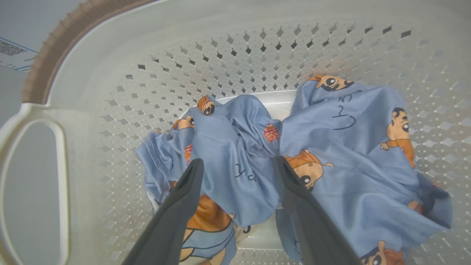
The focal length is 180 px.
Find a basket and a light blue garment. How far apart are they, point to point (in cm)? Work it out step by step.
Basket: pixel (136, 55), depth ≈ 12.3 cm
Light blue garment: pixel (365, 179), depth ≈ 13.3 cm
Gap in the image plane ≈ 18.8 cm
Depth gap = 13.3 − 12.3 = 1.0 cm
Total distance = √(gap in the image plane² + depth gap²) = √(18.8² + 1.0²) = 18.8 cm
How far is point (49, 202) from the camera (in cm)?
10.4
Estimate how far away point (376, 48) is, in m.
0.134
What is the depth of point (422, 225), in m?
0.127
